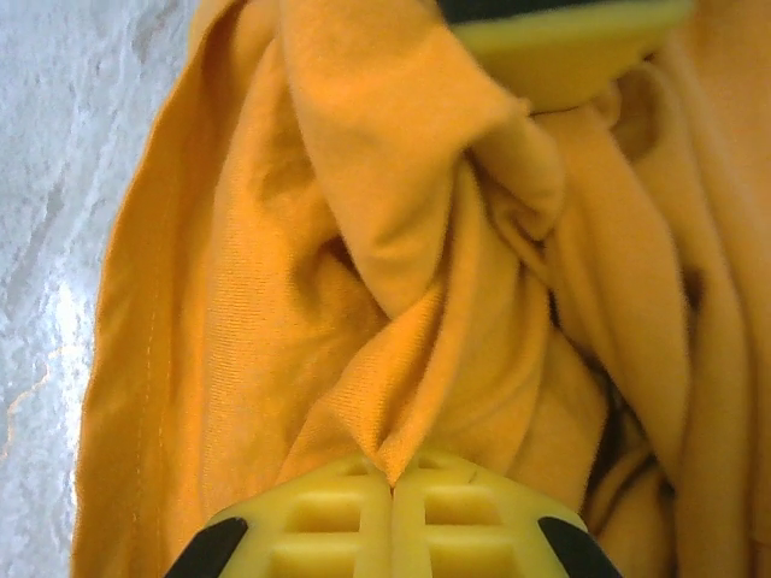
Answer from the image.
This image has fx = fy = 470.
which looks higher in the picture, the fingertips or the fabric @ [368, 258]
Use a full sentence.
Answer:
In the picture, the fabric @ [368, 258] appears higher than the fingertips.
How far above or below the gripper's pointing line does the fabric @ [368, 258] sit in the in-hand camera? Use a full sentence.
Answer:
In the wrist view, the vertical jog that puts the tool tip in line with the fabric is 43 mm up.
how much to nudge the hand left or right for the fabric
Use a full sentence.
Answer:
Measured sideways from the fingers, the position of the fabric is 4 mm to the left.
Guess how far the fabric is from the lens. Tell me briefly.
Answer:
The fabric sits 78 mm from the camera.
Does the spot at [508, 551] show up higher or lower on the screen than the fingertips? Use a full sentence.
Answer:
The spot at [508, 551] is lower in the photo.
